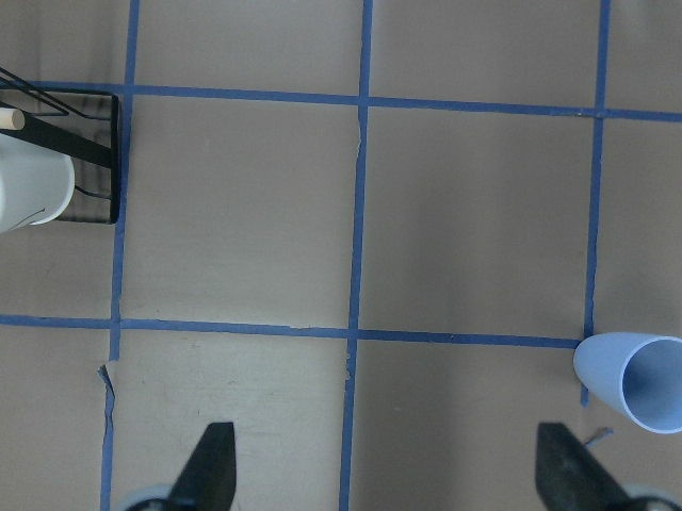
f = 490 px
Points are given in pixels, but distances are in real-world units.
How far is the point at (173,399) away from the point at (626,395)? 45.2 centimeters.
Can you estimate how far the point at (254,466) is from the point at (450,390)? 21.5 centimeters.
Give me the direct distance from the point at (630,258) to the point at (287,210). 35.8 centimeters.
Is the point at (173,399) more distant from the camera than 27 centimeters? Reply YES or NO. YES.
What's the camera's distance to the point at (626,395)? 48.3 centimeters.
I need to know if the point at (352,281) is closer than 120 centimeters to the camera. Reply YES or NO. YES.
